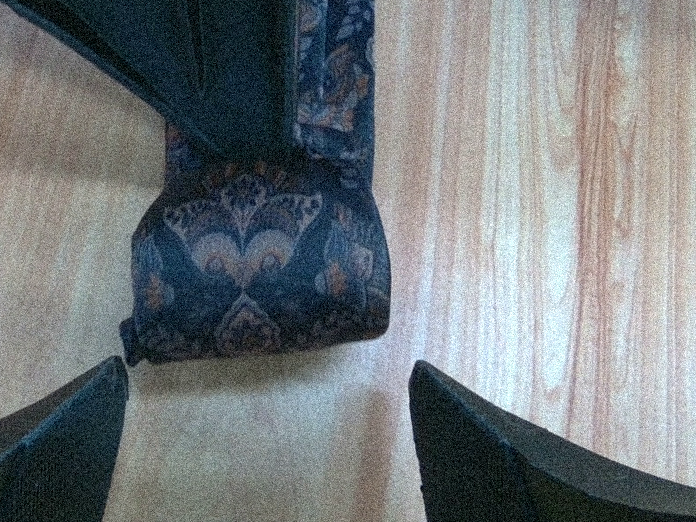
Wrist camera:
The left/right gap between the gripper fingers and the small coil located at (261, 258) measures 1 mm left.
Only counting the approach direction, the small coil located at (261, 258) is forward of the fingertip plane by 12 mm.
